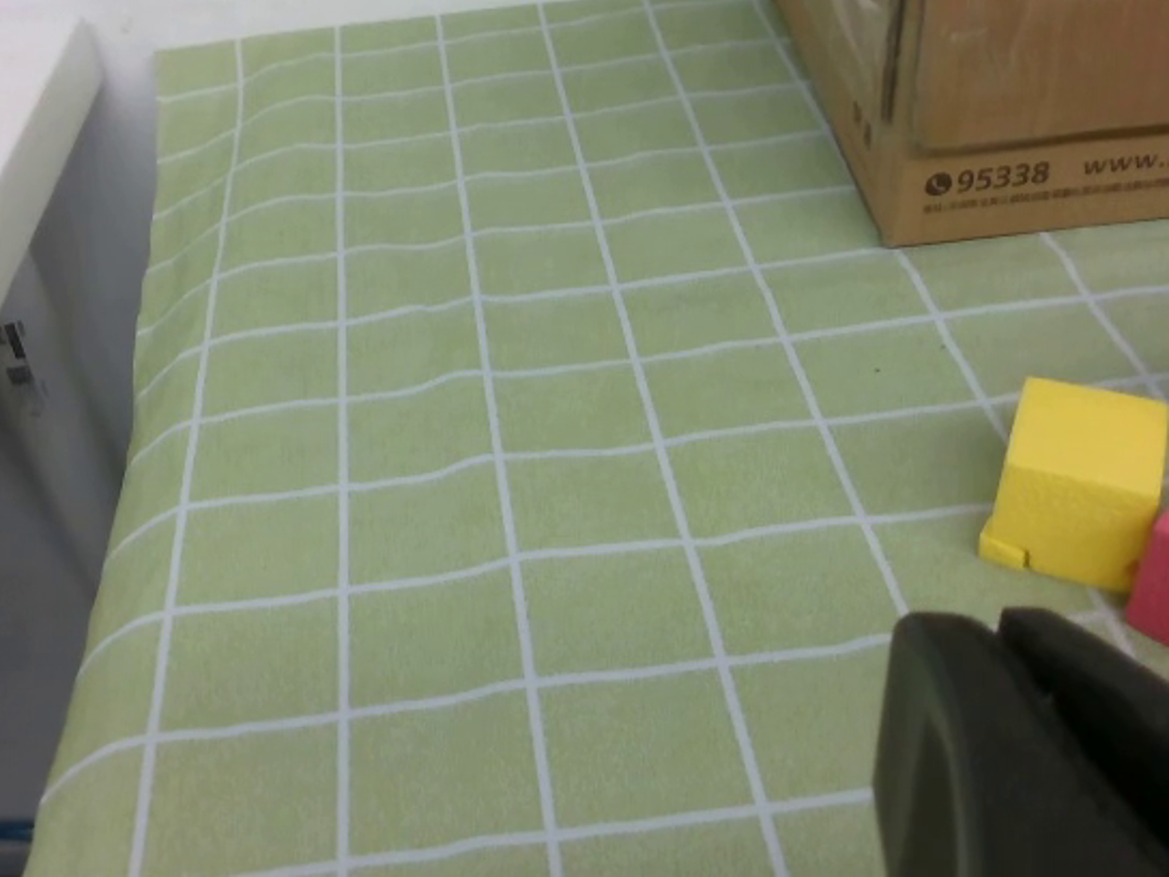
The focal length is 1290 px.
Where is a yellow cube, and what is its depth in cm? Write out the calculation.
Pixel: (1075, 506)
Edges: (1056, 574), (1102, 390)
Span in the image = √((1102 - 1056)² + (574 - 390)²) = 190 px
True span ≈ 5.1 cm
Distance = focal length · true span / span in the image = 1290 · 5.1 / 190 = 34.6 cm
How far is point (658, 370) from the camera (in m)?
0.43
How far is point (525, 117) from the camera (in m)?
0.58
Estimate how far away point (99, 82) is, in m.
0.67
